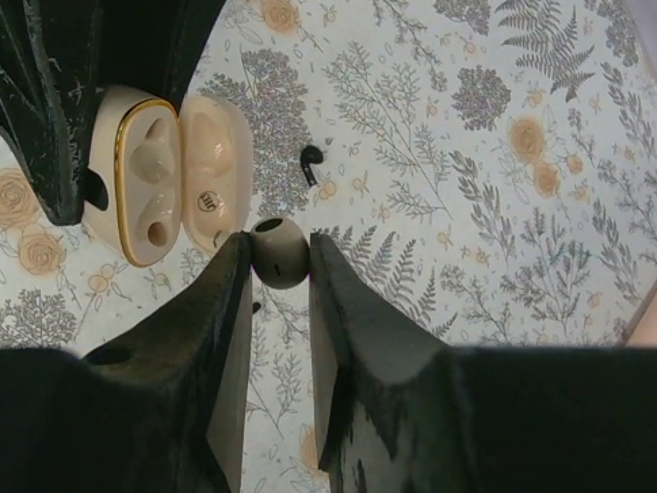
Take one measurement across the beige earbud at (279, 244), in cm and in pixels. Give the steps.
Physical size ≈ 1.8 cm
Edges: (279, 217), (279, 289)
Size in pixels = 289 − 217 = 72 px
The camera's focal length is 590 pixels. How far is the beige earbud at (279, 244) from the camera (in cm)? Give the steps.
Distance from the camera = focal length × physical size ÷ size in pixels = 590 × 1.8 ÷ 72 = 14.8 cm
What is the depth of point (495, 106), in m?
0.521
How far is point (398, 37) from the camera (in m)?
0.496
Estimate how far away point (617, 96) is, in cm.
57.1
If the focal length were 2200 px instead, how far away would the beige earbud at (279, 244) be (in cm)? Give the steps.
Distance from the camera = focal length × physical size ÷ size in pixels = 2200 × 1.8 ÷ 72 = 55.0 cm
